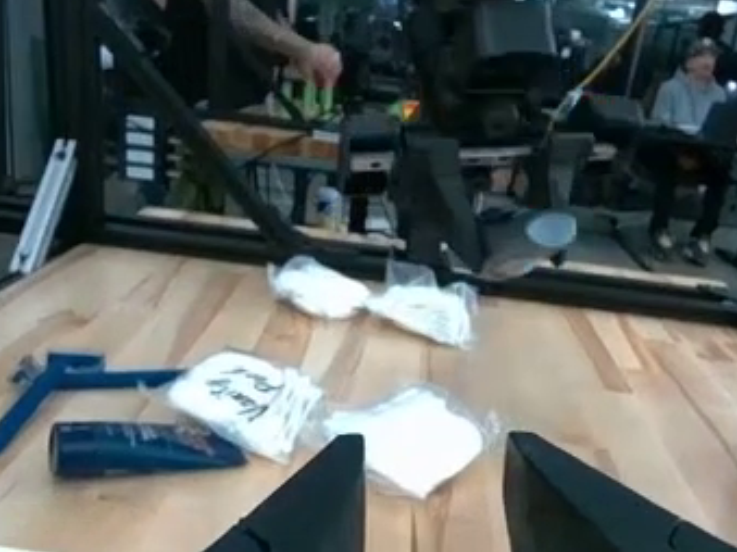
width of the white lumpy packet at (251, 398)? 0.080 m
